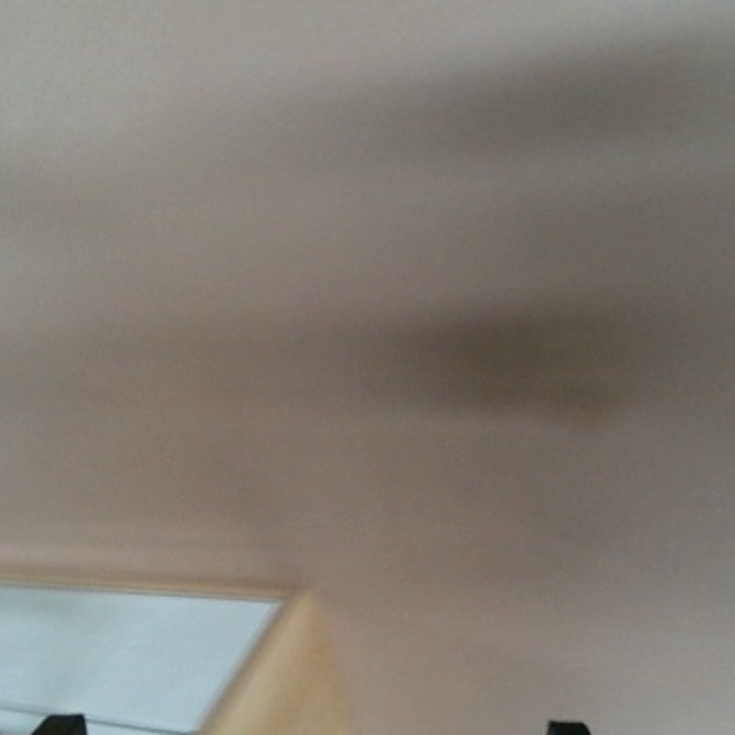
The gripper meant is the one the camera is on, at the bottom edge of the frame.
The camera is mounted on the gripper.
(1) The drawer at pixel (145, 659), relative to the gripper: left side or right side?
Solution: The drawer at pixel (145, 659)? left.
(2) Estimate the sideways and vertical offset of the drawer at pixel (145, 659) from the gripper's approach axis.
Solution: Go 0.12 m left and 0.09 m down.
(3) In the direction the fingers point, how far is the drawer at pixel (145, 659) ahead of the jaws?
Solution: Estimated 0.27 m.
